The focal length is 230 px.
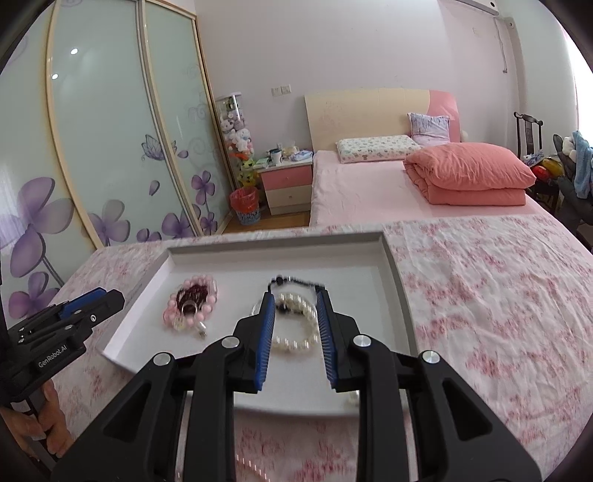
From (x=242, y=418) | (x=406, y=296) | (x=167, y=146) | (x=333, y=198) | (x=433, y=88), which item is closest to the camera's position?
(x=242, y=418)

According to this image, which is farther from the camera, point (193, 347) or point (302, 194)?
point (302, 194)

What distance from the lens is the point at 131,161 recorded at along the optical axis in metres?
1.014

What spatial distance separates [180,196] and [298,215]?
3.302ft

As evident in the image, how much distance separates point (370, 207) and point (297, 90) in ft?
4.741

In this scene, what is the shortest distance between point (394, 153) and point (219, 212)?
156.3cm

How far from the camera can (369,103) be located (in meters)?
1.686

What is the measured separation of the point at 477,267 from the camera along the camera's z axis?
22.0 centimetres

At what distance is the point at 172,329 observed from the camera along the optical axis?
23.1 centimetres

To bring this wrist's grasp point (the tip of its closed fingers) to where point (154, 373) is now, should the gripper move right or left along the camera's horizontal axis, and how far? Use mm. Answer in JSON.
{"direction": "left", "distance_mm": 48}

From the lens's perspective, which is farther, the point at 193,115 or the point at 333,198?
the point at 193,115

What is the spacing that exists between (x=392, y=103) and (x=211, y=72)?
1.740 metres

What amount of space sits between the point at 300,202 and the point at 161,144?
48.84 inches

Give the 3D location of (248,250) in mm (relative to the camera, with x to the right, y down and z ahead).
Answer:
(-65, 13, 309)

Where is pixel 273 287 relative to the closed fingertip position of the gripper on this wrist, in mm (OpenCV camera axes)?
(-27, 18, 135)

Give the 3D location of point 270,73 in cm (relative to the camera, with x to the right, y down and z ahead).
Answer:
(-23.0, -152.8, 168.2)

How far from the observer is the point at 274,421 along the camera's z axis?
137 mm

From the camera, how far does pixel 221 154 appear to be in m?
2.071

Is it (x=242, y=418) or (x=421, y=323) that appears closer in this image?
(x=242, y=418)

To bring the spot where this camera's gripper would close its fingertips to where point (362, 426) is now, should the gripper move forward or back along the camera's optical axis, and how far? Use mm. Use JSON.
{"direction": "back", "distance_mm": 85}

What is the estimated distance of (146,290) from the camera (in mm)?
276

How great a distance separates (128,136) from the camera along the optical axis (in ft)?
3.150

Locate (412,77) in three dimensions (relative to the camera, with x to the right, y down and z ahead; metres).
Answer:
(1.084, -1.522, 1.517)

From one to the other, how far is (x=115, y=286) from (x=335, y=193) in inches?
42.94

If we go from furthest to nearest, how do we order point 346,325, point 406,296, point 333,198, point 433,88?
point 433,88, point 333,198, point 406,296, point 346,325

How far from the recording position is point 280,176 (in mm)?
1881

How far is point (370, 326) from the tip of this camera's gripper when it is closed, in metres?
0.107
